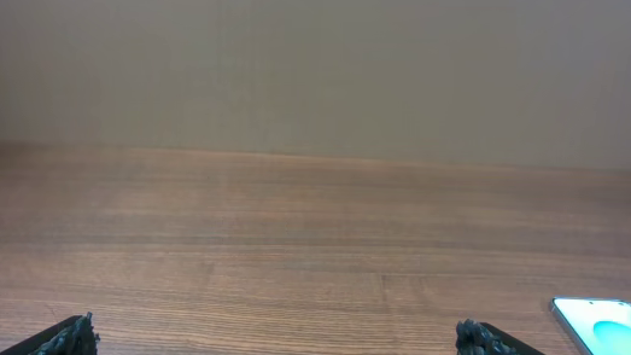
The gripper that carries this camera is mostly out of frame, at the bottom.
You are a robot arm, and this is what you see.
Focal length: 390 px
For a straight-on approach to the phone at (624, 345), shift the end effector 27cm right and 17cm down.
The gripper's remaining advance to be level with the phone at (624, 345) is 16cm.
